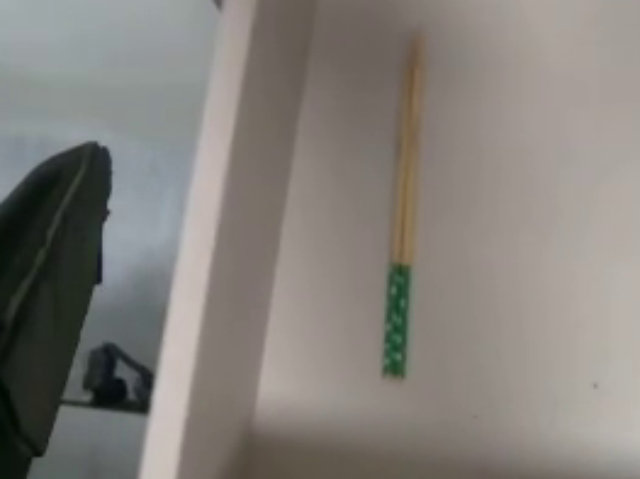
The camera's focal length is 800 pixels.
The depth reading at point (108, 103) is 705 millimetres.
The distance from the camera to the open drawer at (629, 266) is 489 millimetres.
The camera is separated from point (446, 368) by 499 millimetres.
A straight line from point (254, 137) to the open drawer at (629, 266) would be 245 millimetres long.
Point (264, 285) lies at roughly 508 millimetres from the camera.
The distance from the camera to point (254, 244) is 481 millimetres.
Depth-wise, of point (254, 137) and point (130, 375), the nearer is point (254, 137).
